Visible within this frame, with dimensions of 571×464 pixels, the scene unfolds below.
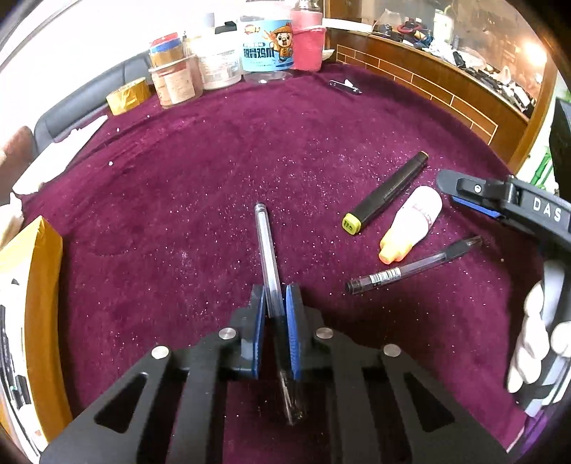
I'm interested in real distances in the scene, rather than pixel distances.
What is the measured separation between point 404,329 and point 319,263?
0.233 feet

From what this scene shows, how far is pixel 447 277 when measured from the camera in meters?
0.124

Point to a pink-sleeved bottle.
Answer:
[308,43]

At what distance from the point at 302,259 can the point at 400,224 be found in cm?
7.0

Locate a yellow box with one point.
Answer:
[39,285]

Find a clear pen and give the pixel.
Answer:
(266,250)

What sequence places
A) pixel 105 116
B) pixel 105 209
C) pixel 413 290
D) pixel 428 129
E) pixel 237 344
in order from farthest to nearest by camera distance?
pixel 105 116 → pixel 428 129 → pixel 105 209 → pixel 413 290 → pixel 237 344

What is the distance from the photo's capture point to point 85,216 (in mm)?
177

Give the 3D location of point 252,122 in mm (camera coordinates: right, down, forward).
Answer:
(-26, -137, 242)

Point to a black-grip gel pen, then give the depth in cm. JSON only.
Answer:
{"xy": [414, 264], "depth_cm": 12.7}

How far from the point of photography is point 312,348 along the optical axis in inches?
2.86

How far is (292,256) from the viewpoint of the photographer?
5.62 inches

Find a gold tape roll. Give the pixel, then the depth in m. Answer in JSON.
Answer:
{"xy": [129, 95], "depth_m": 0.326}

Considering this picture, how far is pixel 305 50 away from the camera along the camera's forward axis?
308 millimetres

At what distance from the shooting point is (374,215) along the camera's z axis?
0.148 m

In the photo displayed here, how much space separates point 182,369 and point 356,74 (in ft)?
1.442

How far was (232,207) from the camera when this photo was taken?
169 millimetres

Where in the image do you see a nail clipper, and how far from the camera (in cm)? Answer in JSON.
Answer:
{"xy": [344, 85], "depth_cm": 29.7}

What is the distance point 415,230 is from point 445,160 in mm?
166

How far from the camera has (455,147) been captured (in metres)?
0.194

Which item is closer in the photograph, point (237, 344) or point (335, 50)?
point (237, 344)

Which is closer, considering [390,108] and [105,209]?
[105,209]

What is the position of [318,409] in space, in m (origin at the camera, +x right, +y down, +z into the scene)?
(0.024, 0.094, 0.090)
